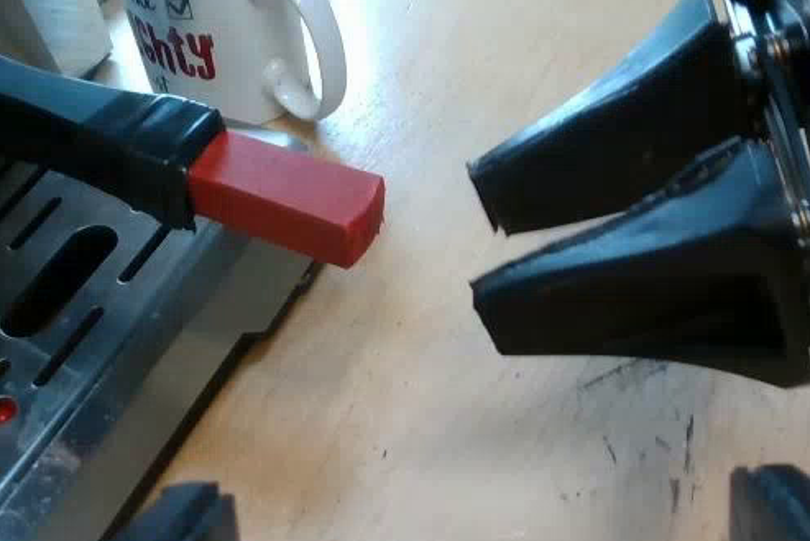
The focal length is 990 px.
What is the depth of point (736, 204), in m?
0.201
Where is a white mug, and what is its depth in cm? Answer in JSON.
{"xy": [224, 7], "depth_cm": 44.6}
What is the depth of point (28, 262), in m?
0.364
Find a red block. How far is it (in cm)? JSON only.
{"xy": [289, 201], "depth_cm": 24.4}
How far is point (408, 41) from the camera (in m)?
0.544
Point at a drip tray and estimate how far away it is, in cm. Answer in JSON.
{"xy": [18, 352], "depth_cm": 33.7}
